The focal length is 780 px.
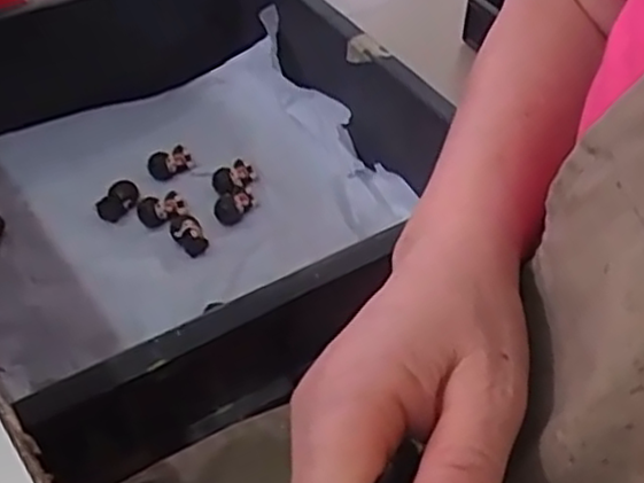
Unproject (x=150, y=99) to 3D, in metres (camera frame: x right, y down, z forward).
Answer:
(-0.170, -0.142, 0.816)

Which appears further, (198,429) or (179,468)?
(198,429)

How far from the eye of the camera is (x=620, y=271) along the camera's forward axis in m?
0.192

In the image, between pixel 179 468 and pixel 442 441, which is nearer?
pixel 442 441

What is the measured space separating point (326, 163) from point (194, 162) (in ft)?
0.397

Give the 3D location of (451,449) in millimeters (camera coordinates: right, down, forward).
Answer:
(34, 54, 198)

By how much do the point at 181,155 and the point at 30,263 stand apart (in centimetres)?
16.5

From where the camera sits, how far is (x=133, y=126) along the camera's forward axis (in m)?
0.786

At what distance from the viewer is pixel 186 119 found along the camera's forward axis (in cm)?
77.6

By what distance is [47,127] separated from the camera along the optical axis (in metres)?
0.772

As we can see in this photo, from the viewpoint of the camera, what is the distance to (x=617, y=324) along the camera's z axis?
19.1cm

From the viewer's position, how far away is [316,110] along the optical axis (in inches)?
29.27

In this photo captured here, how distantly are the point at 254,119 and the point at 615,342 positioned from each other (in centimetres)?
59.1

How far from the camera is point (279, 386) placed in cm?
57.9

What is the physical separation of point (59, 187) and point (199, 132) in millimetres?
133

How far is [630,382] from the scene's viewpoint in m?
0.188

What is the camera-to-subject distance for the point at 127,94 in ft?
2.618

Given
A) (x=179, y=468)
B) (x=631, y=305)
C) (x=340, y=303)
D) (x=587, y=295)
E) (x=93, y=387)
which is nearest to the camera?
(x=631, y=305)

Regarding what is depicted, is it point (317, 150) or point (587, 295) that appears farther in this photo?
point (317, 150)

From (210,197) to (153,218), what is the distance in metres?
0.052

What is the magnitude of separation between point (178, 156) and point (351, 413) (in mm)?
568

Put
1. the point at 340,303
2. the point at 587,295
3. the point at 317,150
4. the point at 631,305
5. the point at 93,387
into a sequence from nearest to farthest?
the point at 631,305 → the point at 587,295 → the point at 93,387 → the point at 340,303 → the point at 317,150

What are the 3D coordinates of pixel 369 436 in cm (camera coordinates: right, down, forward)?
(1.2, 4.9, 19.6)
